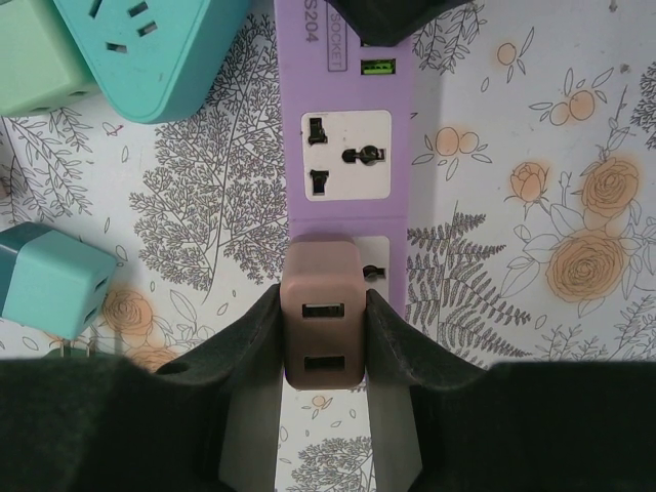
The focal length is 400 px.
Check the length of the pink plug.
Answer:
2.0 inches.
The pink plug — depth?
Answer:
4.9 inches.
The pink plug width?
Answer:
1.0 inches.
